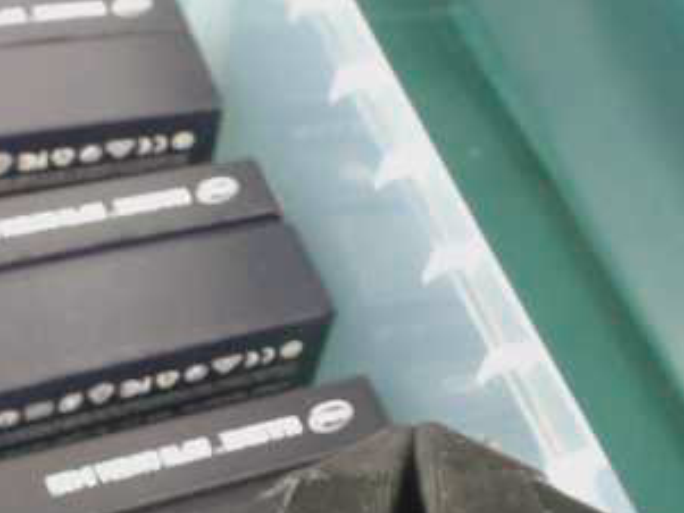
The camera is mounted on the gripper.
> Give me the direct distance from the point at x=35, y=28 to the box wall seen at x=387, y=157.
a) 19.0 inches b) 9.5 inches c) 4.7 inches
c)
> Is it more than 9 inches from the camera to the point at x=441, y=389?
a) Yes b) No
a)
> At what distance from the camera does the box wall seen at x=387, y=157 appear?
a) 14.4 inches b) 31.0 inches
a)
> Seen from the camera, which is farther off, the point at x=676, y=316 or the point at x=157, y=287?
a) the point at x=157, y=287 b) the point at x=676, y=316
b)
